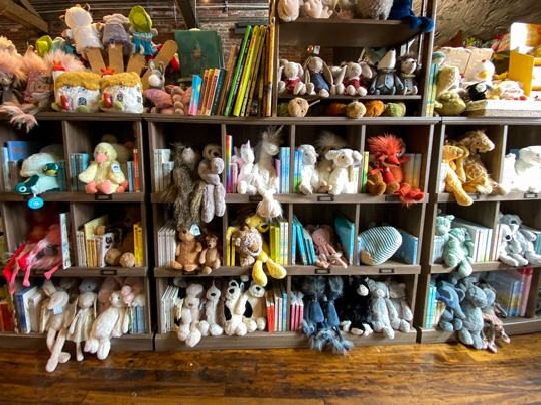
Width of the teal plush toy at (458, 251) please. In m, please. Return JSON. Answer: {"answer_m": 0.13}
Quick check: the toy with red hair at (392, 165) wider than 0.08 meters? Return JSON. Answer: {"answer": true}
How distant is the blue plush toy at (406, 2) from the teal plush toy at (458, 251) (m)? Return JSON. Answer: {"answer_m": 1.09}
